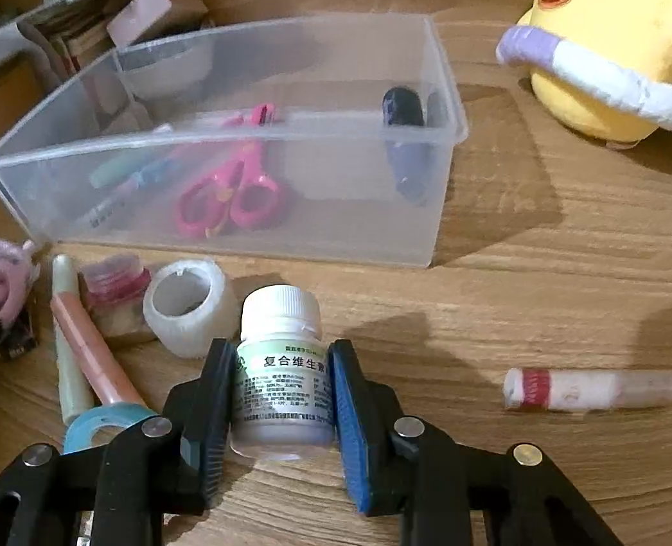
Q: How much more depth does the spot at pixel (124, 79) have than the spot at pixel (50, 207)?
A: 9.0 centimetres
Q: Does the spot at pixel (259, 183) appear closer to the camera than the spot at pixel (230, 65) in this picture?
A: Yes
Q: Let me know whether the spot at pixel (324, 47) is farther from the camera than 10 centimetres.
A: Yes
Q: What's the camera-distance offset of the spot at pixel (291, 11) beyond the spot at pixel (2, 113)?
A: 10.7 centimetres
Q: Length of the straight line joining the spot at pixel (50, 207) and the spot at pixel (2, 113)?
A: 13.2 centimetres
